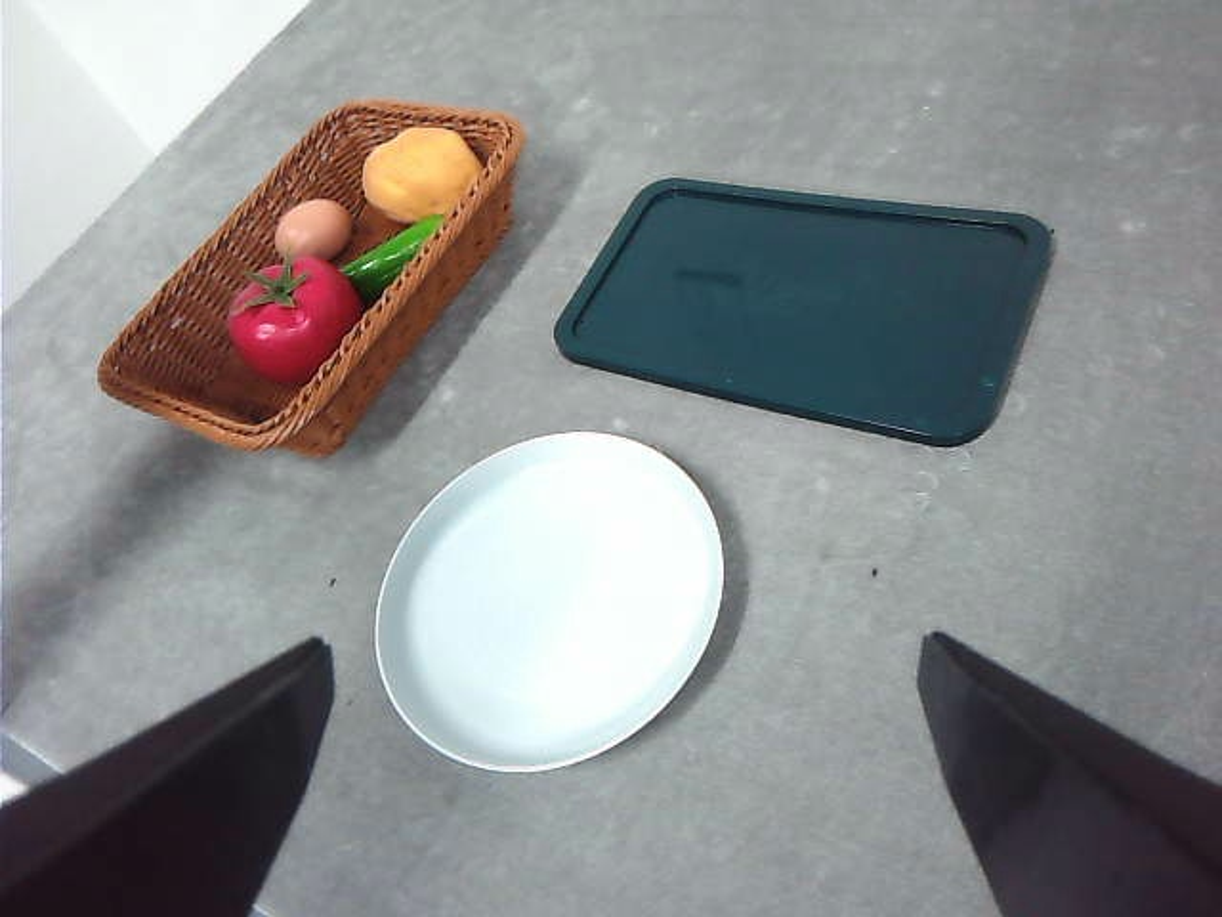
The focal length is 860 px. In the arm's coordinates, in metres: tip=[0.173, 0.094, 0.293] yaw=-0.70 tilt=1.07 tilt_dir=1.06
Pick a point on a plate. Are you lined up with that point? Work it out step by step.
Plate: at (550, 598)
Going straight down, the gripper lands: below the image
Error right in the image ≈ -0.124 m
Error up in the image ≈ 0.165 m
Image right, in the arm's axes = (cos(yaw), sin(yaw)) = (cos(-0.70), sin(-0.70)) = (0.765, -0.644)
Image up, in the arm's axes = (-sin(yaw), cos(yaw)) = (0.644, 0.765)
Move = error right · image right + error up · image up = -0.124 · (0.765, -0.644) + 0.165 · (0.644, 0.765) = (0.011, 0.206) m
New position = tip + move = (0.173, 0.094) + (0.011, 0.206) = (0.184, 0.300) m
Distance to move = √(0.011² + 0.206²) = 0.206 m
Lined up (within 0.02 m)? 0.206 ≥ 0.02, so no
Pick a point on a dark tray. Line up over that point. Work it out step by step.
Dark tray: at (812, 304)
Going straight down, the gripper lands: below the image
Error right in the image ≈ 0.032 m
Error up in the image ≈ 0.334 m
Image right, in the arm's axes = (cos(yaw), sin(yaw)) = (cos(-0.70), sin(-0.70)) = (0.765, -0.644)
Image up, in the arm's axes = (-sin(yaw), cos(yaw)) = (0.644, 0.765)
Move = error right · image right + error up · image up = 0.032 · (0.765, -0.644) + 0.334 · (0.644, 0.765) = (0.240, 0.235) m
New position = tip + move = (0.173, 0.094) + (0.240, 0.235) = (0.413, 0.329) m
Distance to move = √(0.240² + 0.235²) = 0.336 m
Lined up to begin with (within 0.02 m)? 0.336 ≥ 0.02, so no
